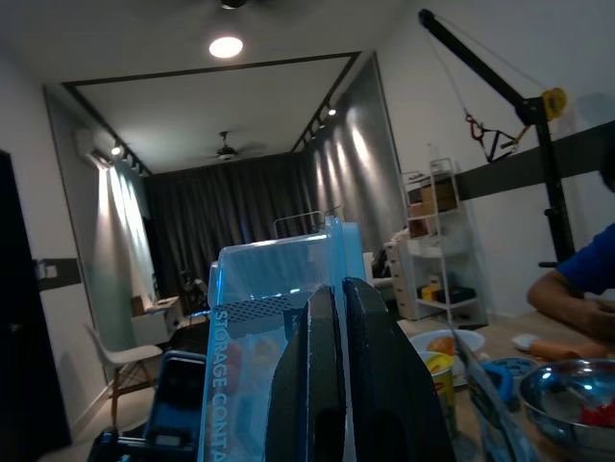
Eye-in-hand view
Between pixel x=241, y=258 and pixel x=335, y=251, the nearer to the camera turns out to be pixel x=335, y=251.
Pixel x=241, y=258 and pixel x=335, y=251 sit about 4.8 cm from each other.
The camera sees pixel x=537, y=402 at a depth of 49.4 cm.
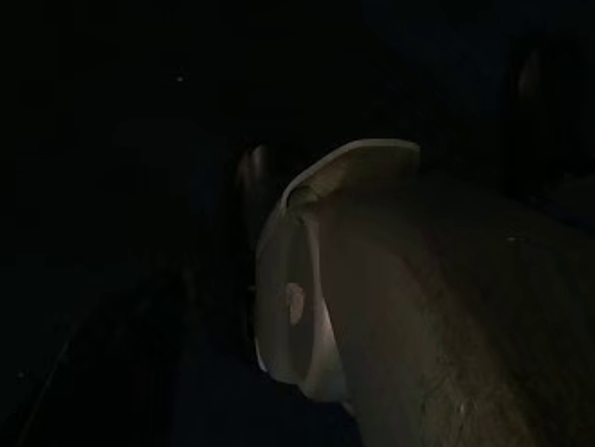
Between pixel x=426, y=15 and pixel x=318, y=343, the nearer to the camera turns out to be pixel x=318, y=343.
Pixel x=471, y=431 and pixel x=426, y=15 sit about 48.9 cm from each other.
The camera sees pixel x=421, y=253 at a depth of 15.3 cm.
